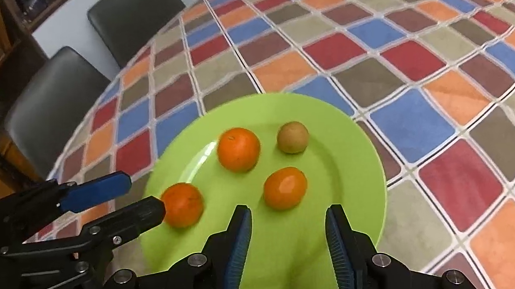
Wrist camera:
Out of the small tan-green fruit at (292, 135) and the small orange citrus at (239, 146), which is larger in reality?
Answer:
The small orange citrus
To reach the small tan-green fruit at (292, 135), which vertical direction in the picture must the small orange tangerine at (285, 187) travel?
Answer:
Up
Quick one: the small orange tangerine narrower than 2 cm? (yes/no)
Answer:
No
